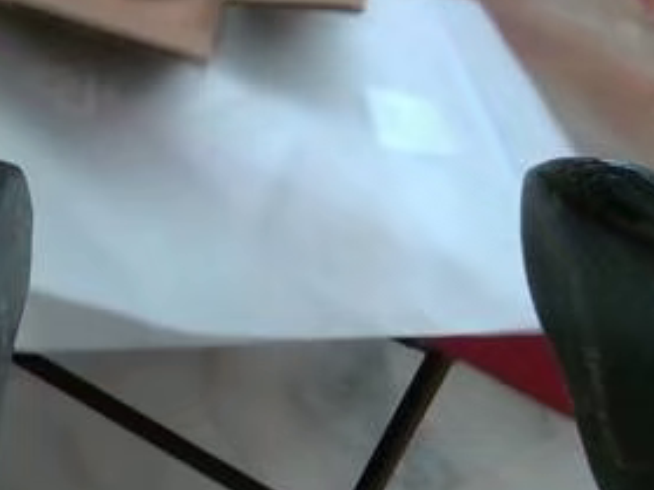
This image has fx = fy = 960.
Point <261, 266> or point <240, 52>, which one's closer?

Point <261, 266>.

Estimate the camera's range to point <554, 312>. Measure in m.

0.101 metres.

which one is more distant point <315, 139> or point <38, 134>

Point <315, 139>.

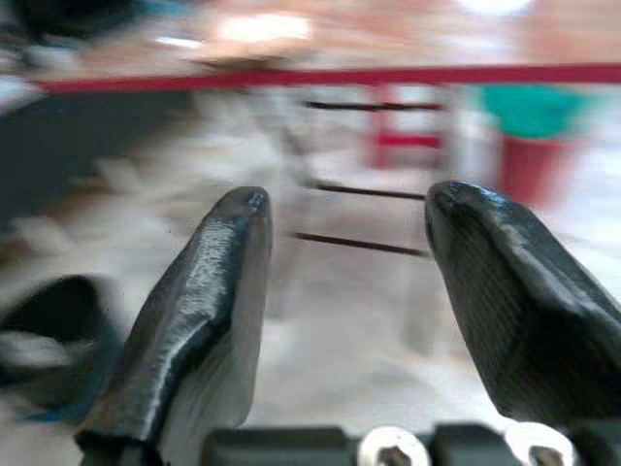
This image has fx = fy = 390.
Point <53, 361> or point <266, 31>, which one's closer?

Point <266, 31>.

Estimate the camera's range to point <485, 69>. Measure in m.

0.359 metres.

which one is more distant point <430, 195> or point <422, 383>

Point <422, 383>.

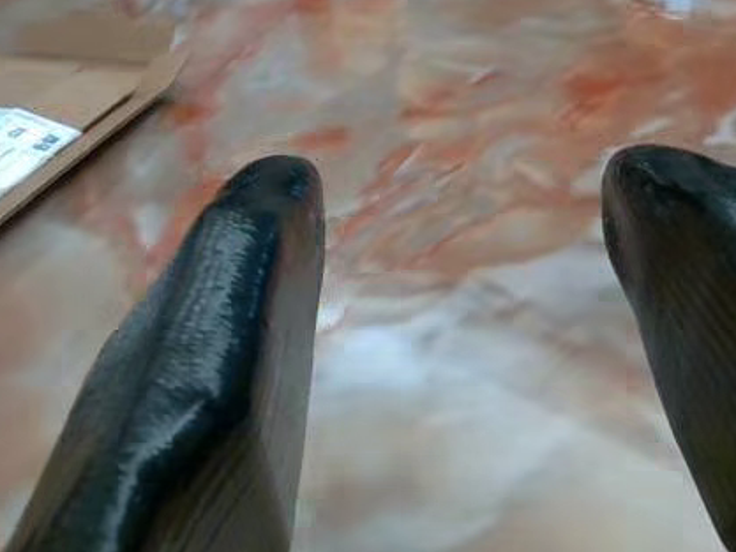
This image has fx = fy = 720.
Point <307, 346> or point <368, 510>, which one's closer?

Point <307, 346>.

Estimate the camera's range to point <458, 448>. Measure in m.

0.173 metres.

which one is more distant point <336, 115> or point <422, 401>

Point <336, 115>.

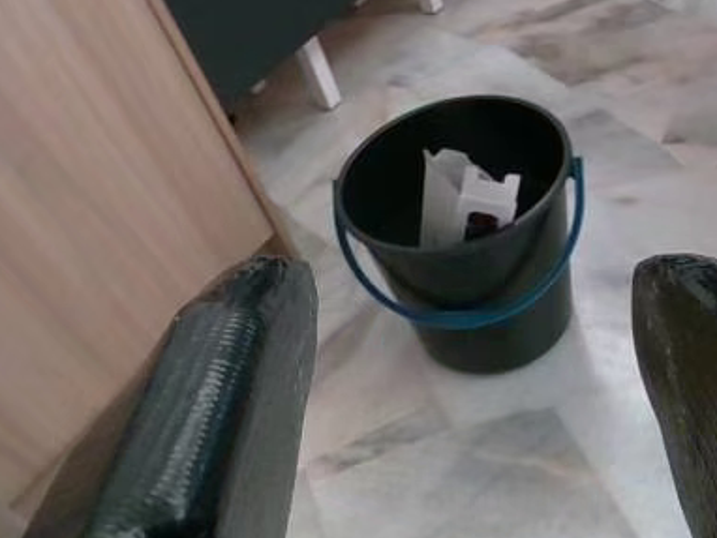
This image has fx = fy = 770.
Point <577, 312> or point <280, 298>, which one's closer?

Point <280, 298>.

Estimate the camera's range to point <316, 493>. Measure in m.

0.968 metres.

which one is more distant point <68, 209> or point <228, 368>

Point <68, 209>.

